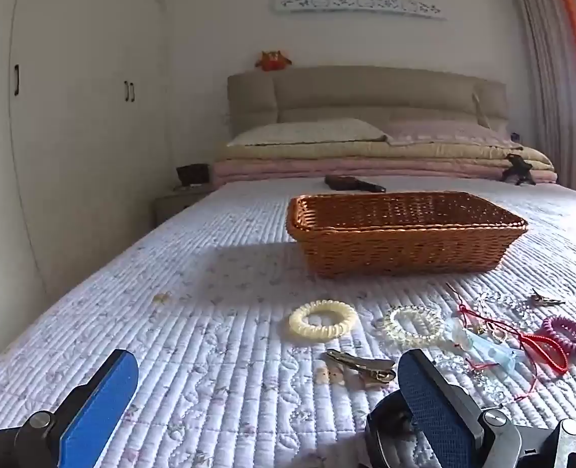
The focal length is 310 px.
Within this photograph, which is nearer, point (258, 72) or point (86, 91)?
point (86, 91)

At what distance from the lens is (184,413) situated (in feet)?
0.553

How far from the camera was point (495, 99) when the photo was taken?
165.9 centimetres

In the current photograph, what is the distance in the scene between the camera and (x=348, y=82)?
1725mm

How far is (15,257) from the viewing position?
766 millimetres

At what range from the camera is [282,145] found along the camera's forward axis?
130.5 centimetres

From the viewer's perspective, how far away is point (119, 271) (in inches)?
16.30

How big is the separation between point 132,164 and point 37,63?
0.849m

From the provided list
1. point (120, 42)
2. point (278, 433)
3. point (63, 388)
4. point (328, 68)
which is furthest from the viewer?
point (328, 68)

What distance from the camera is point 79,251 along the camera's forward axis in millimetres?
1137

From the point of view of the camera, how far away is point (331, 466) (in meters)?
0.130

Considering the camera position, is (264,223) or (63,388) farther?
(264,223)

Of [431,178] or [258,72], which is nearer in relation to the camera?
[431,178]

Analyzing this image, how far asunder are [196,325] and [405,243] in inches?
8.77

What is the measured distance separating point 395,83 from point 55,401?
2060 millimetres

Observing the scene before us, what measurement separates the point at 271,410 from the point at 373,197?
0.367 m

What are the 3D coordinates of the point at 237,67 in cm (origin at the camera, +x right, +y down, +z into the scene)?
(-32.4, -112.5, 186.5)

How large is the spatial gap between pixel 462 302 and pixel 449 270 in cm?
6.8

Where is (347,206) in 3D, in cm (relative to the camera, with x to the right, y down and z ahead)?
(9.0, -4.2, 46.9)

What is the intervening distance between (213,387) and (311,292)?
157mm

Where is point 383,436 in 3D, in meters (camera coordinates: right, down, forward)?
(0.052, 0.103, 0.131)

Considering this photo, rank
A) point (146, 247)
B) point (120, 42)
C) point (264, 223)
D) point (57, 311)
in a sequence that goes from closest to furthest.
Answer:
point (57, 311), point (146, 247), point (264, 223), point (120, 42)

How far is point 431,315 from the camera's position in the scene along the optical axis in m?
0.257
